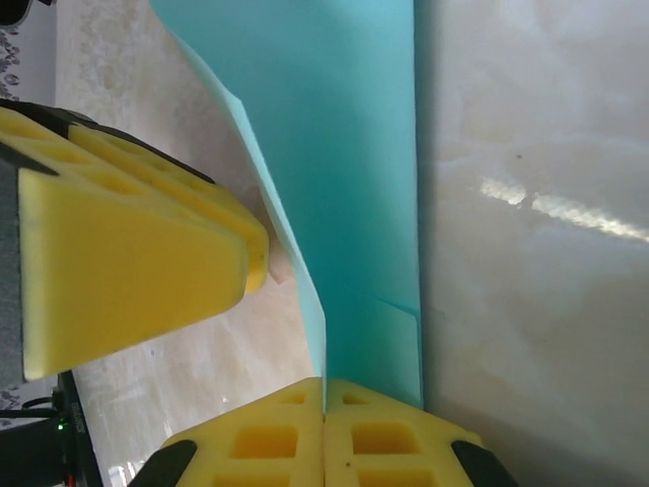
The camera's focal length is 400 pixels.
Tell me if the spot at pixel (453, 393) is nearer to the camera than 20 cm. Yes.
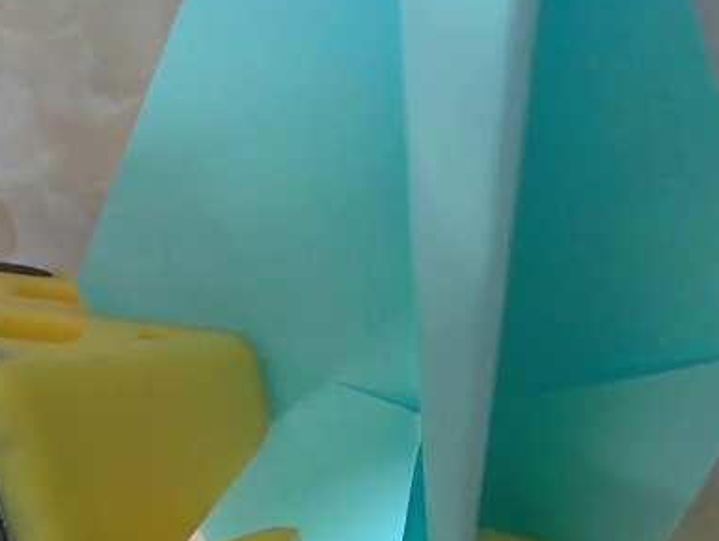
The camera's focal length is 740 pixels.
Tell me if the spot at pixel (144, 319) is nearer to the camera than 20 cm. Yes.
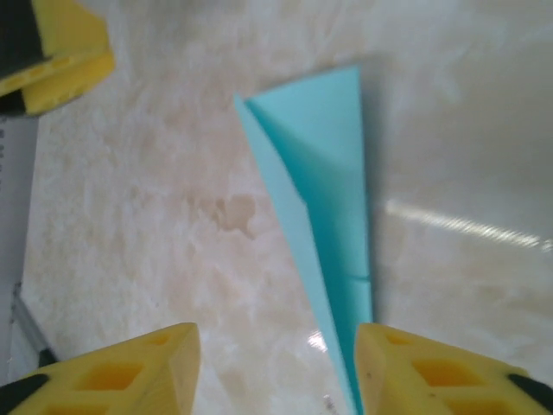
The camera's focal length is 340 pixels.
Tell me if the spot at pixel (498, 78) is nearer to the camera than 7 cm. No.
